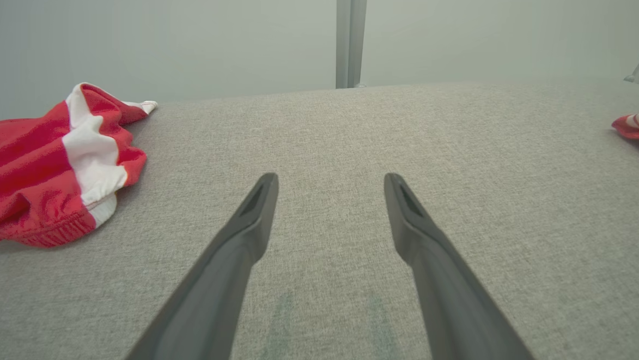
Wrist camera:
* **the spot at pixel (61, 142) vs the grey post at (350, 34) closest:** the spot at pixel (61, 142)
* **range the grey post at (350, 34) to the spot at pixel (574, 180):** 18.1 inches
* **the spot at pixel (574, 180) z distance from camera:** 8.2 inches
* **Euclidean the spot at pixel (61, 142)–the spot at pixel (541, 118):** 17.5 inches
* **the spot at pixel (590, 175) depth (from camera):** 8.4 inches
